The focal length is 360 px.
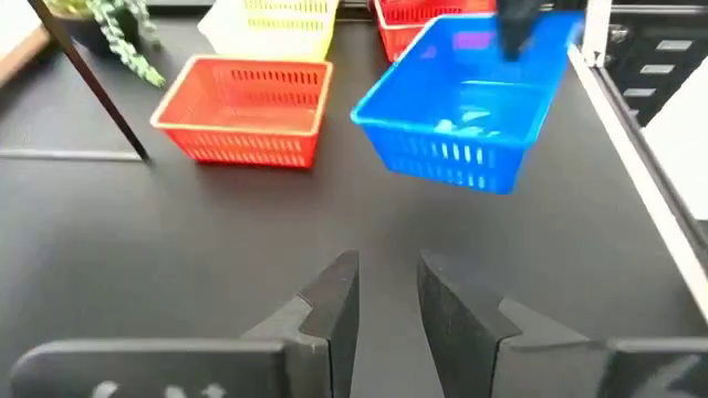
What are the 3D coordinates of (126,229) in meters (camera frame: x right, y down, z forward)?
(-0.211, 0.025, 0.325)

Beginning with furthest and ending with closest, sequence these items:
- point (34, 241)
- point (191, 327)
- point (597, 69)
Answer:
point (597, 69) > point (34, 241) > point (191, 327)

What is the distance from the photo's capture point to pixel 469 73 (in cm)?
37.2

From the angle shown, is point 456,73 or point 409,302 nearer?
point 409,302

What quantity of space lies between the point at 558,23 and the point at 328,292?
13.06 inches

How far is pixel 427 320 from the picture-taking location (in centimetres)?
9.5

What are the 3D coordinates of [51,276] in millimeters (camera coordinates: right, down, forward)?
(-258, 63, 299)

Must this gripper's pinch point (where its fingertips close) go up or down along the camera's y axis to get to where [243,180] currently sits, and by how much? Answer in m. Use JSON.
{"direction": "up", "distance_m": 0.041}

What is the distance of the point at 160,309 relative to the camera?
0.283 m

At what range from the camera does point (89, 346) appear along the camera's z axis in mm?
35

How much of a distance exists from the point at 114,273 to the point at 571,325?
374 mm

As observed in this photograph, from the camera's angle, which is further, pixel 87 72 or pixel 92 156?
pixel 92 156

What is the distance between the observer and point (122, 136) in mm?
394

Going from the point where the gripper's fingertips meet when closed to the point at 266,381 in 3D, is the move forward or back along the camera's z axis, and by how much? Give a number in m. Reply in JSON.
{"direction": "back", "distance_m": 0.074}

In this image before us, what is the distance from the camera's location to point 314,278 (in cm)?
29.9

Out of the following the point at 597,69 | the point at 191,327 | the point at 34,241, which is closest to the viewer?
the point at 191,327

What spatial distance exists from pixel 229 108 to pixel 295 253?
0.207m

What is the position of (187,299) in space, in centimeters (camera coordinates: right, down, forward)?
(-13.7, 7.8, 28.8)

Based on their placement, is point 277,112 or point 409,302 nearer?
point 409,302

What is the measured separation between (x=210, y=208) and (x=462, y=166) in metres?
0.232

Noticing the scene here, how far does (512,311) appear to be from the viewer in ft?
0.218

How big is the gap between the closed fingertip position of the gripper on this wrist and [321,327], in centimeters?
5.1

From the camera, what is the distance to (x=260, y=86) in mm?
397

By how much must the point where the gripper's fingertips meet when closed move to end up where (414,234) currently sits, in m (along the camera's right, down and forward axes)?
(0.041, 0.010, 0.212)

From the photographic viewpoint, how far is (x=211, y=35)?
422 mm

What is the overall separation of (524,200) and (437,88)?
0.141 metres

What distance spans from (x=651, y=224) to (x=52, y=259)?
537 millimetres
